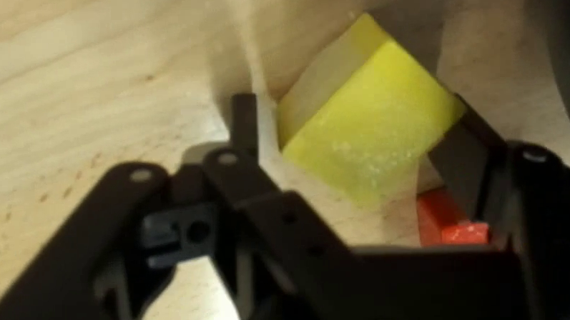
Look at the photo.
How much distance separates the camera from the yellow block?
Answer: around 13.5 cm
Measure the width of the yellow block from the image.
Answer: around 4.2 cm
